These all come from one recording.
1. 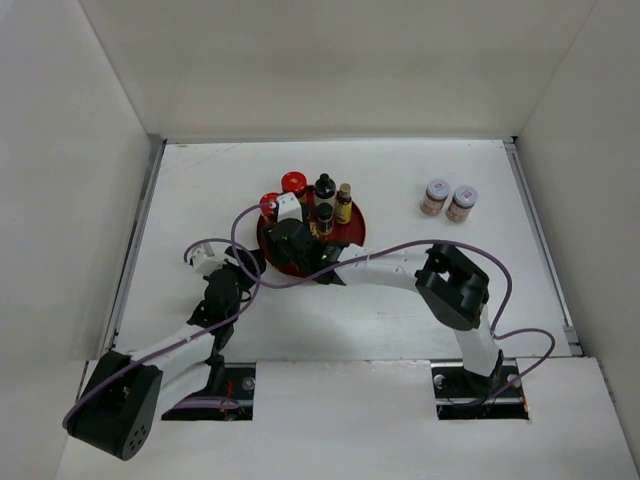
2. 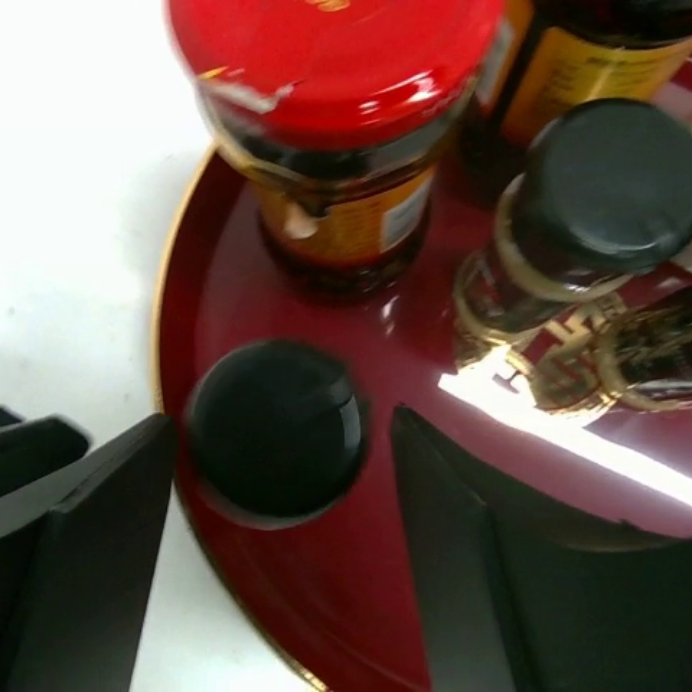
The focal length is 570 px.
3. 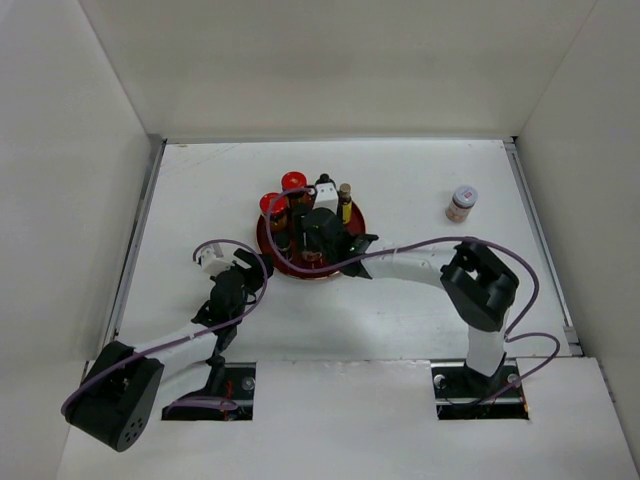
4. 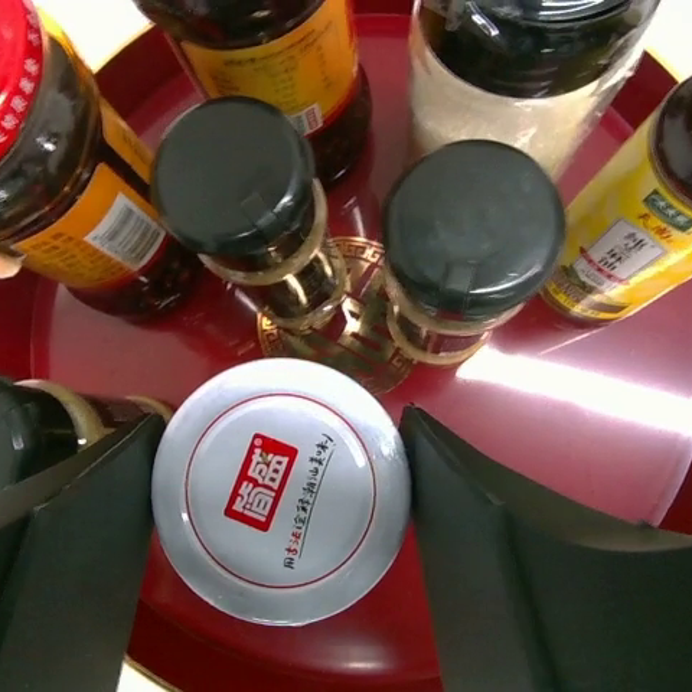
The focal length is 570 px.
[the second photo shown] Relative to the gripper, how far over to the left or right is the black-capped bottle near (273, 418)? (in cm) Left by 0.1cm
